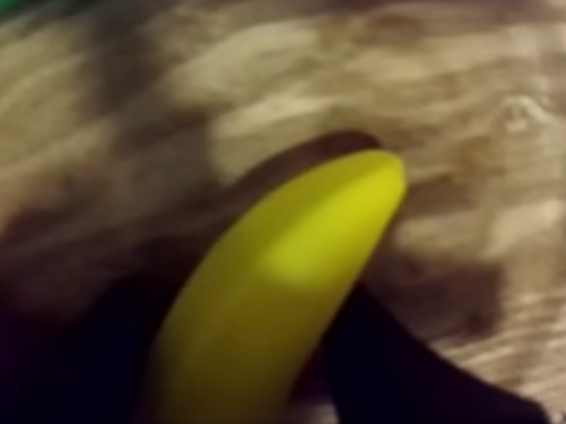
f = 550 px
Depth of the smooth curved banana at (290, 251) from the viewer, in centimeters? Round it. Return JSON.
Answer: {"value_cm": 11}
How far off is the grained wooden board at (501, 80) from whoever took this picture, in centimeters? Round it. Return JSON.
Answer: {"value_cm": 12}
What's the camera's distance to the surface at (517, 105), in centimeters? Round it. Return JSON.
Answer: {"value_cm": 12}
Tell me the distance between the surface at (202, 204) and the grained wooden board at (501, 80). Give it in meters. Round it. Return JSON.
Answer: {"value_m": 0.08}
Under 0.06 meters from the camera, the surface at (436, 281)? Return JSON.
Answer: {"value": false}
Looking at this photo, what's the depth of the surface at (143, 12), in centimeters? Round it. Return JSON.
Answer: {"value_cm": 11}
